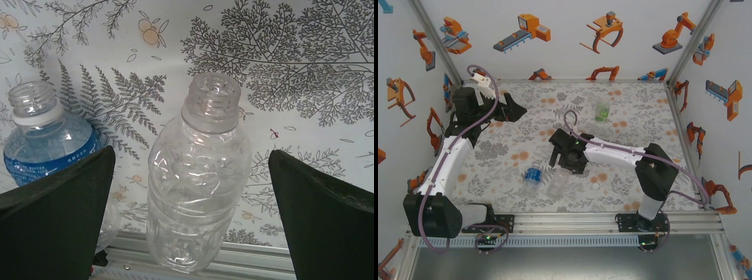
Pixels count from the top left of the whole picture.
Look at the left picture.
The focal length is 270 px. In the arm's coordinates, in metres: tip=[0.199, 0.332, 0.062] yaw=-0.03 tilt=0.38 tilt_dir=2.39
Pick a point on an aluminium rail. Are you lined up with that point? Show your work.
Aluminium rail: at (248, 257)
Spot straight below the gripper: (212, 106)
Gap right in the image ~ 0.047 m
Gap up in the image ~ -0.184 m
Image right, in the arm's axes = (cos(yaw), sin(yaw)) = (cos(-0.03), sin(-0.03)) = (1.000, -0.030)
Image up, in the arm's axes = (-sin(yaw), cos(yaw)) = (0.030, 1.000)
Move = gap right * image right + gap up * image up = 0.047 * (1.000, -0.030) + (-0.184) * (0.030, 1.000) = (0.041, -0.185) m
Target = tip + move = (0.199, 0.332) + (0.041, -0.185) = (0.240, 0.147) m
Length of the move = sqrt(0.041**2 + (-0.185)**2) = 0.189 m
Lined up (within 0.02 m)? 0.189 >= 0.02, so no
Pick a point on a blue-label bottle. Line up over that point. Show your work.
Blue-label bottle: at (50, 141)
Spot straight below the gripper: (212, 106)
Gap right in the image ~ -0.104 m
Gap up in the image ~ -0.020 m
Image right, in the arm's axes = (cos(yaw), sin(yaw)) = (cos(-0.03), sin(-0.03)) = (1.000, -0.030)
Image up, in the arm's axes = (-sin(yaw), cos(yaw)) = (0.030, 1.000)
Move = gap right * image right + gap up * image up = -0.104 * (1.000, -0.030) + (-0.020) * (0.030, 1.000) = (-0.105, -0.017) m
Target = tip + move = (0.199, 0.332) + (-0.105, -0.017) = (0.094, 0.315) m
Length of the move = sqrt((-0.105)**2 + (-0.017)**2) = 0.106 m
Lined up already (within 0.02 m)? 0.106 >= 0.02, so no
